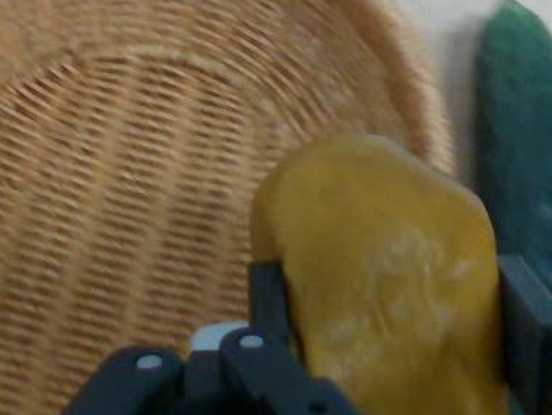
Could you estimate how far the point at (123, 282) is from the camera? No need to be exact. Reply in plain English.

The point at (123, 282) is at a depth of 361mm.

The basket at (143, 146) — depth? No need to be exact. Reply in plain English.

The basket at (143, 146) sits 378mm from the camera.

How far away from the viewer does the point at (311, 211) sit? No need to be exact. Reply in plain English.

From the lens, the point at (311, 211) is about 192mm away.

